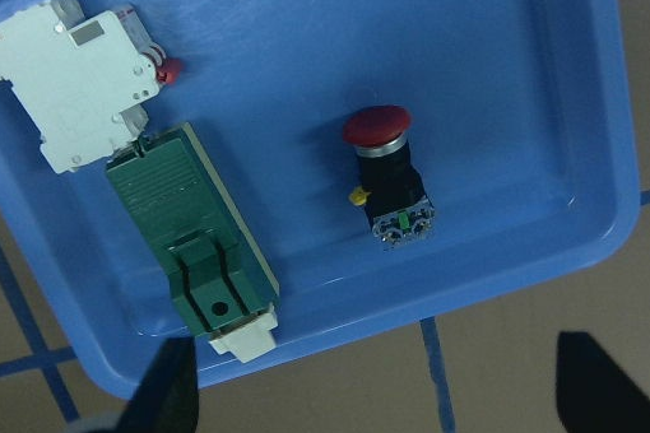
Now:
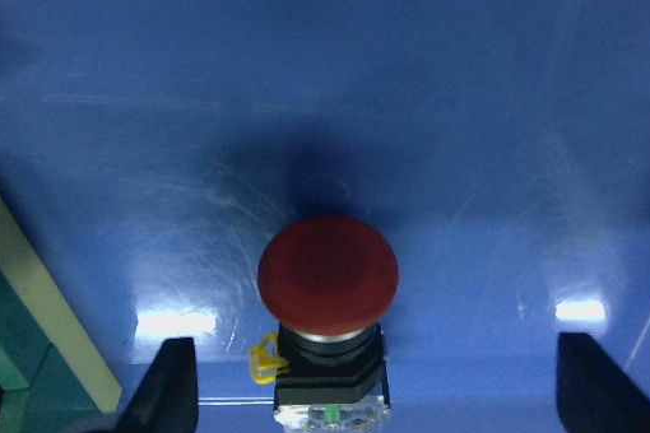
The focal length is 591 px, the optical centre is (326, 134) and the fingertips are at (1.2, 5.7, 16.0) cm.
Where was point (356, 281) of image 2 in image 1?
[388, 119]
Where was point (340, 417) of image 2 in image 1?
[409, 223]
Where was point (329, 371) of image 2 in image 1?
[392, 183]
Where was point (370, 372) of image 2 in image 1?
[415, 183]
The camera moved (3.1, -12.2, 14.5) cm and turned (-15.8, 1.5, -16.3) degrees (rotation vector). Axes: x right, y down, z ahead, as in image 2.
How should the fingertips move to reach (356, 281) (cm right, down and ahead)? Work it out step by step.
Match in image 1: (388, 119)
Lens distortion: small
Without the rotation = (388, 119) rotated by (15.8, -1.5, 16.3) degrees = (400, -30)
Disparity in y = -30 - 281 = -311 px
Pixels from centre = -30 - 134 = -164 px
Depth = (focal length * move down - pixels from centre * move ahead) / disparity = (591 * (-12.2) - (-164) * 14.5) / (-311) = (-7210.2 - (-2378)) / (-311) = -4832.2 / (-311) = 15.5 cm
Right of the camera = (x - centre x) * depth / focal length = (356 - 326) * 15.5 / 591 = 0.8 cm
Down from the camera = (y - centre y) * depth / focal length = (281 - 134) * 15.5 / 591 = 3.9 cm
Offset = (right, down, depth) - fingertips = (0.8, 3.9, 15.5) - (1.2, 5.7, 16.0) = (-0.4, -1.8, -0.5) cm
If I closed now, would that point be between the fingertips? no
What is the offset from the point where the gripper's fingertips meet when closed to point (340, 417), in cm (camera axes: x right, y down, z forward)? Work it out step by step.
Match in image 1: (409, 223)
Lens distortion: small
Without the rotation = (409, 223) rotated by (15.8, -1.5, 16.3) degrees = (388, 79)
Disparity in y = 79 - 417 = -338 px
Pixels from centre = 79 - 134 = -55 px
Depth = (focal length * move down - pixels from centre * move ahead) / disparity = (591 * (-12.2) - (-55) * 14.5) / (-338) = (-7210.2 - (-797.5)) / (-338) = -6412.7 / (-338) = 19.0 cm
Right of the camera = (x - centre x) * depth / focal length = (340 - 326) * 19.0 / 591 = 0.5 cm
Down from the camera = (y - centre y) * depth / focal length = (417 - 134) * 19.0 / 591 = 9.1 cm
Offset = (right, down, depth) - fingertips = (0.5, 9.1, 19.0) - (1.2, 5.7, 16.0) = (-0.7, 3.4, 3.0) cm
If I closed now, would that point be between the fingertips? no
